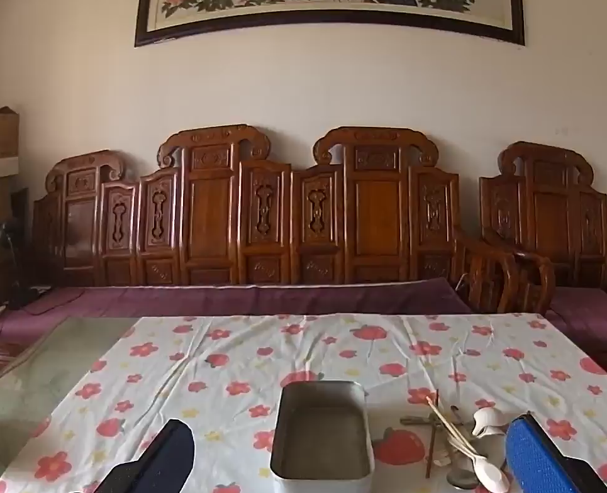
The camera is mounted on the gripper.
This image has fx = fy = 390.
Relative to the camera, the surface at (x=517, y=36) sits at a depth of 142.1 cm.
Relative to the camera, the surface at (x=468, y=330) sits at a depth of 83.3 cm.
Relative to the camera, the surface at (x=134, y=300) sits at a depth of 144.6 cm.
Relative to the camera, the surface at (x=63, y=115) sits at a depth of 169.0 cm.
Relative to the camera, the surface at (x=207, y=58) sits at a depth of 159.6 cm.
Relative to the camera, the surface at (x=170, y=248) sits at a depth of 164.5 cm.
